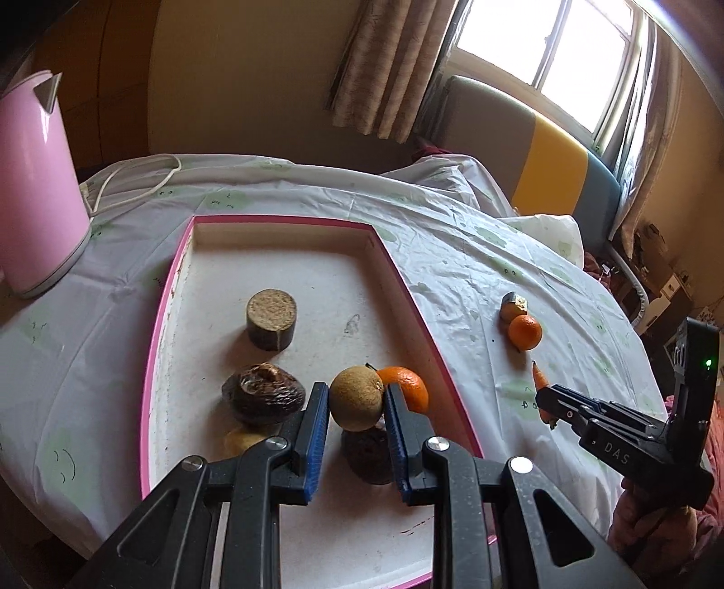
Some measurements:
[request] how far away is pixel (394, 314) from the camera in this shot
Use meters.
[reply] ~0.245m.
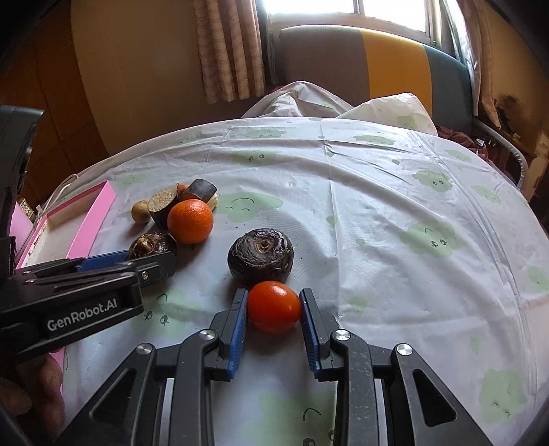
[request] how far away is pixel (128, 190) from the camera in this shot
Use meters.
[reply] ~0.265m.
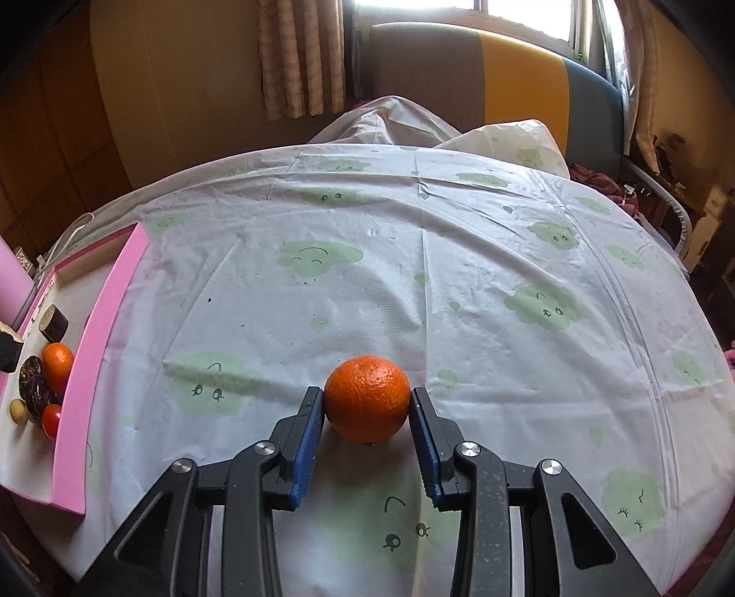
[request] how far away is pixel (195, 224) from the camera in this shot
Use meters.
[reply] ~0.267m.
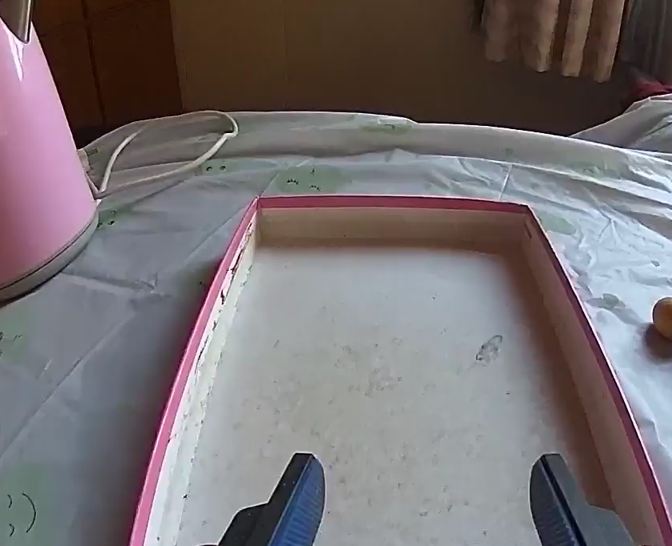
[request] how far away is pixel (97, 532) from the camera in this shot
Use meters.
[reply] ~0.176m.
